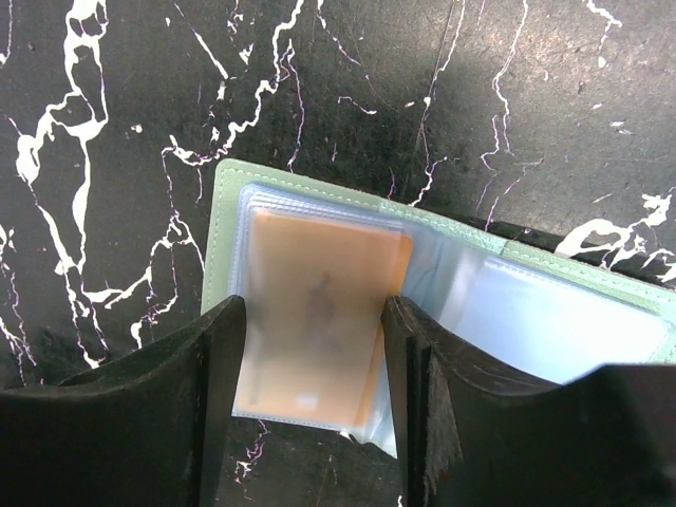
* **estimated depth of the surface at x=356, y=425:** 17.5 centimeters
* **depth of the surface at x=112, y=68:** 14.9 centimeters
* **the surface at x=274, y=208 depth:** 14.4 centimeters
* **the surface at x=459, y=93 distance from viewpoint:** 12.5 centimeters
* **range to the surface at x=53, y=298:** 19.8 centimeters
